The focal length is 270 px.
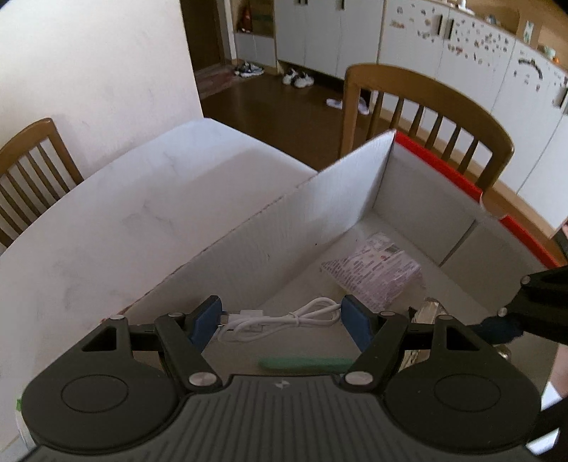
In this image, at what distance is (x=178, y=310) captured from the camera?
14.7 cm

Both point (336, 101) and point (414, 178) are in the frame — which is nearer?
point (414, 178)

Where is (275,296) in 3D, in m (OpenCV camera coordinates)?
(-0.008, 0.059, 0.235)

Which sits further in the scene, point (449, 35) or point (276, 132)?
point (276, 132)

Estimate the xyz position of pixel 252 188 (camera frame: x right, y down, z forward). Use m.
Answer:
(-0.039, -0.052, 0.322)

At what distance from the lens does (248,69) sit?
7.354 ft

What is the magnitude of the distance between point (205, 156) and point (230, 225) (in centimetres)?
13.5

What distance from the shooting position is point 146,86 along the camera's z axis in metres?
0.85

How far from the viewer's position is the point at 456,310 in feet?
0.72

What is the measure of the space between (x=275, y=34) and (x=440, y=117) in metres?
2.07

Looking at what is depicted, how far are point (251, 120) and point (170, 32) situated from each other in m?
1.06

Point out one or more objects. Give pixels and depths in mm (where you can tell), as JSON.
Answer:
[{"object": "purple printed packet", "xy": [373, 269], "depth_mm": 198}, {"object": "white table", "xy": [117, 213], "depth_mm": 304}, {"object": "coiled white cable", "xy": [284, 320]}]

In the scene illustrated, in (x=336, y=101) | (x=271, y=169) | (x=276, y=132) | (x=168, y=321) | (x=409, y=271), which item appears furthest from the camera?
(x=336, y=101)

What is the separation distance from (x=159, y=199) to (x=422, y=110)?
2.034ft

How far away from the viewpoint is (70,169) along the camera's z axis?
739 millimetres

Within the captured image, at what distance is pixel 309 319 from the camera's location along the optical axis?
141mm

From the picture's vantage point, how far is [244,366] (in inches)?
7.80

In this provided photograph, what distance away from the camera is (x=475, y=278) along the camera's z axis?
21.1 centimetres
